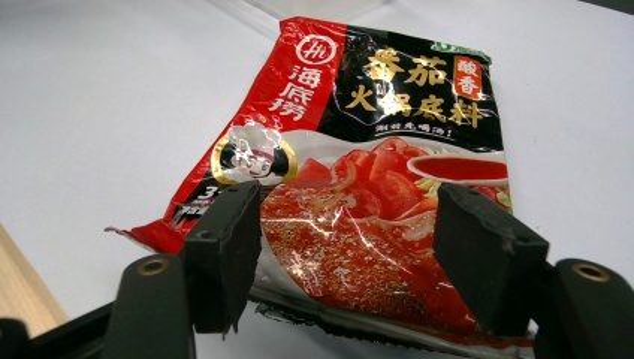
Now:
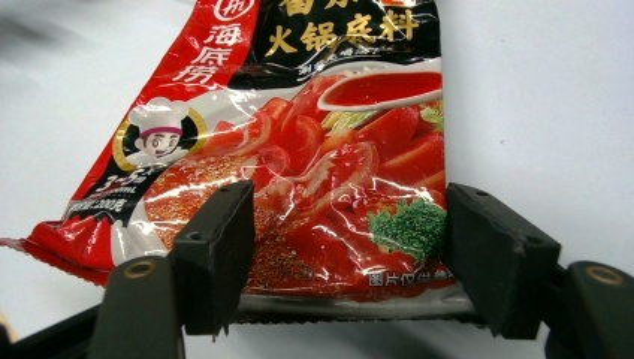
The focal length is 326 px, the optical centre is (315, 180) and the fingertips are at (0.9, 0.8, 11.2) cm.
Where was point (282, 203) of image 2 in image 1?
[387, 236]
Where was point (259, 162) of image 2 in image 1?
[357, 200]
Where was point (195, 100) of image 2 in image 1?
[287, 134]
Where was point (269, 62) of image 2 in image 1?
[350, 113]
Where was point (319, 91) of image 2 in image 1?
[405, 155]
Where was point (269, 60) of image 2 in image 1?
[350, 112]
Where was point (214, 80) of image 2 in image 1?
[303, 118]
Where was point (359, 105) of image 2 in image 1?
[445, 178]
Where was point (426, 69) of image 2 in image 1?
[495, 160]
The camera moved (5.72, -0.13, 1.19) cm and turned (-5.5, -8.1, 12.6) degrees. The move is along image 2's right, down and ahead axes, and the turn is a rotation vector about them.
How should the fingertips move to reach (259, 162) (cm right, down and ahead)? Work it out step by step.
Same point in image 1: (357, 200)
Lens distortion: small
Corrected for the turn = (357, 200) rotated by (5.5, 8.1, -12.6) degrees = (405, 154)
Disparity in x = 405 - 259 = 146 px
Pixels from centre = 405 - 315 = 90 px
Depth = (focal length * move right - pixels from centre * move ahead) / disparity = (326 * 5.72 - 90 * 1.19) / 146 = (1864.72 - 107.1) / 146 = 1757.62 / 146 = 12.0 cm
Right of the camera = (x - centre x) * depth / focal length = (259 - 315) * 12.0 / 326 = -2.1 cm
Down from the camera = (y - centre y) * depth / focal length = (162 - 180) * 12.0 / 326 = -0.7 cm
Offset = (right, down, depth) - fingertips = (-2.1, -0.7, 12.0) - (0.9, 0.8, 11.2) = (-3.0, -1.5, 0.8) cm
Is that point where the fingertips would close? maybe
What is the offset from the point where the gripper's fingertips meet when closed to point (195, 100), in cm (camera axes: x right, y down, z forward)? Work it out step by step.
Same point in image 1: (287, 134)
Lens distortion: small
Corrected for the turn = (287, 134) rotated by (5.5, 8.1, -12.6) degrees = (320, 104)
Disparity in x = 320 - 195 = 125 px
Pixels from centre = 320 - 315 = 5 px
Depth = (focal length * move right - pixels from centre * move ahead) / disparity = (326 * 5.72 - 5 * 1.19) / 125 = (1864.72 - 5.95) / 125 = 1858.77 / 125 = 14.9 cm
Right of the camera = (x - centre x) * depth / focal length = (195 - 315) * 14.9 / 326 = -5.5 cm
Down from the camera = (y - centre y) * depth / focal length = (100 - 180) * 14.9 / 326 = -3.7 cm
Offset = (right, down, depth) - fingertips = (-5.5, -3.7, 14.9) - (0.9, 0.8, 11.2) = (-6.4, -4.5, 3.7) cm
Is that point where the fingertips would close? no
